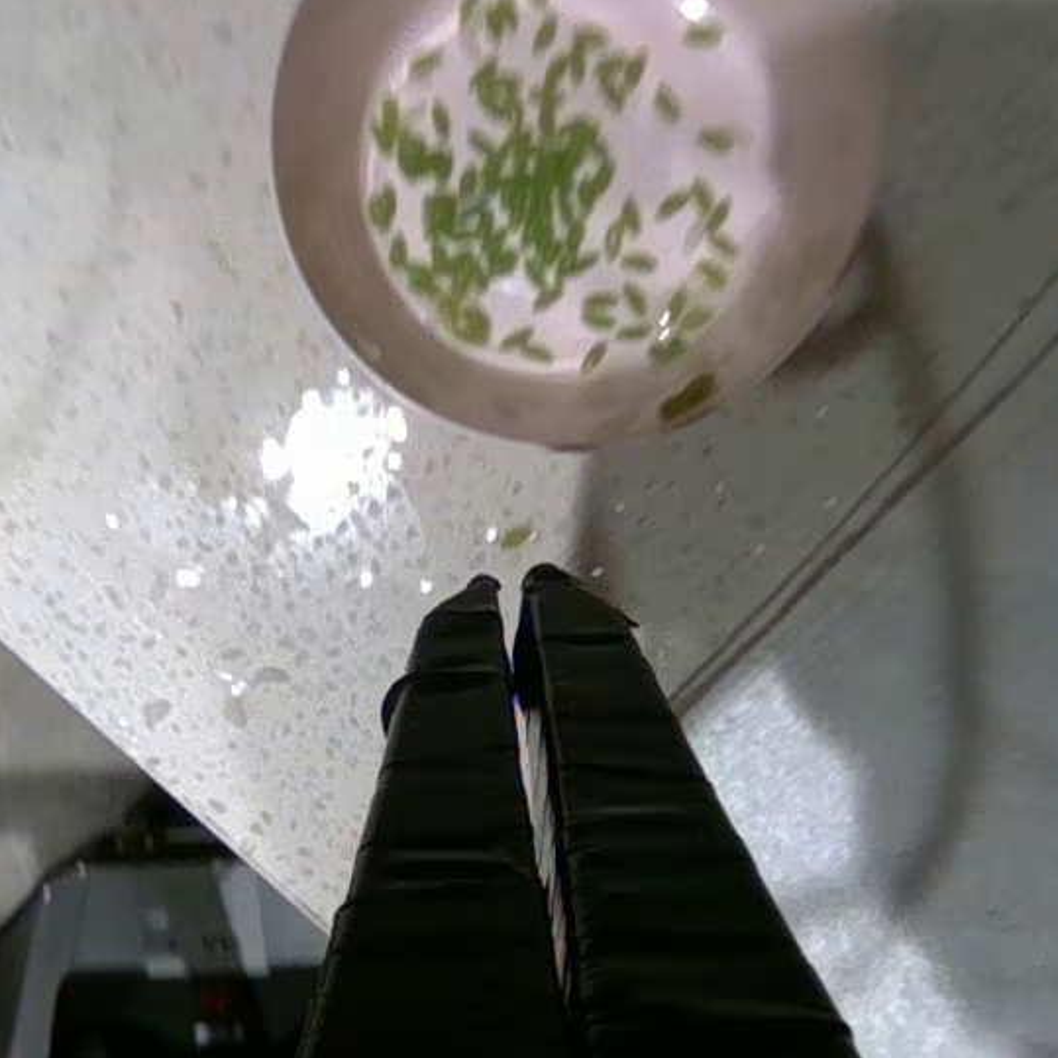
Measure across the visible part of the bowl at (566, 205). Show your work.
Physical size ≈ 13.3 cm
Edge pixels: (279, 205), (870, 205)
Size in pixels = 870 - 279 = 591 px
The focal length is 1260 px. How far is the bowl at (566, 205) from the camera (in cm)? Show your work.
Depth = focal length · physical size / size in pixels = 1260 · 13.3 / 591 = 28.4 cm
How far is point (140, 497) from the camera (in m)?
0.322
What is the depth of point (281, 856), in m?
0.344
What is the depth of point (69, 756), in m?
1.295
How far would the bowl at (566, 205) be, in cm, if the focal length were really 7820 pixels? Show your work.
Depth = focal length · physical size / size in pixels = 7820 · 13.3 / 591 = 176.0 cm
